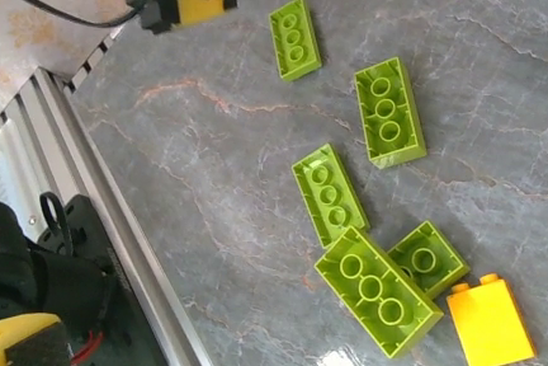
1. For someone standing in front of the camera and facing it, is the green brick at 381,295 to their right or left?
left
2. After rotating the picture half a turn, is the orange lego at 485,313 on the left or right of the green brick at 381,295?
left
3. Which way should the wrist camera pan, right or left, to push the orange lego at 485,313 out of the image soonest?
left
